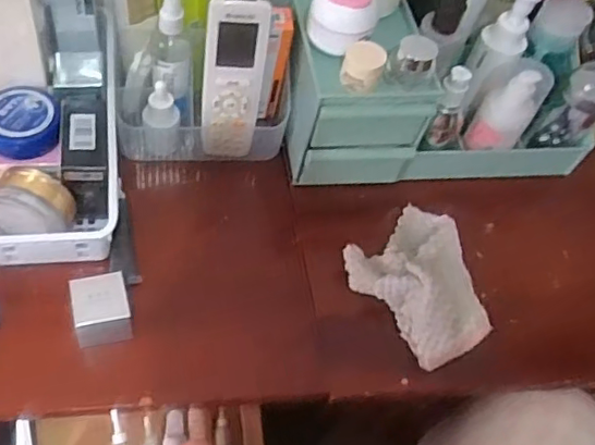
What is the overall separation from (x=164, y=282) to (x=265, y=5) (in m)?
0.243

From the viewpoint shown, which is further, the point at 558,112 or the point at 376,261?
the point at 558,112

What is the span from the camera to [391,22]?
593 millimetres

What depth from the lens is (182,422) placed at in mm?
556

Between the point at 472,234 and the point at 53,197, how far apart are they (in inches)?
19.11

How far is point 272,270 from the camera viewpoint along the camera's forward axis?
0.553 metres

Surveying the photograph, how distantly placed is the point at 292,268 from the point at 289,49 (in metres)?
0.207

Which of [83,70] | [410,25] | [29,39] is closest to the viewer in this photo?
[29,39]

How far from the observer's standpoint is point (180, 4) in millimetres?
540

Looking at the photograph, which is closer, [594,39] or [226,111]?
[226,111]

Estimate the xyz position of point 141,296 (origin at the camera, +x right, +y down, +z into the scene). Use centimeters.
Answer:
(-13.4, 6.3, 51.8)

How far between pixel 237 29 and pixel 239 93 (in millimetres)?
59

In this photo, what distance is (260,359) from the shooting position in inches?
19.91

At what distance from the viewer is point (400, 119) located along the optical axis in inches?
22.29

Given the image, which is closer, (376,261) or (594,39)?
(376,261)

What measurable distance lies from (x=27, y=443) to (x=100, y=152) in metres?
0.268

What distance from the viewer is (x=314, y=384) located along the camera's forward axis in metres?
0.506

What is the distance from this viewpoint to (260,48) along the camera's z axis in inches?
20.93

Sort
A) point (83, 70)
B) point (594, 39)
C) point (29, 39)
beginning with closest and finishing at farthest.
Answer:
point (29, 39), point (83, 70), point (594, 39)

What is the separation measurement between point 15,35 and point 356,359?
0.383 metres

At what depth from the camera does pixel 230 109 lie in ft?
1.874

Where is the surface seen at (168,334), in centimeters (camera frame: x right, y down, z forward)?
(-10.8, 9.4, 50.6)

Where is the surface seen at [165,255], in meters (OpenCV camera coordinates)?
(-0.118, 0.029, 0.541)
